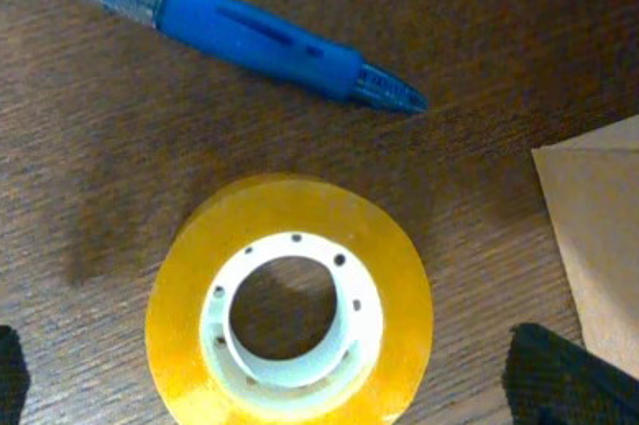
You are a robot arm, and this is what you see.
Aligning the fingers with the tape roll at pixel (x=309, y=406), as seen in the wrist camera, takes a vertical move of 1.5 centimetres down.
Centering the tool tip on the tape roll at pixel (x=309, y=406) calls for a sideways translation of 0.8 centimetres to the right.
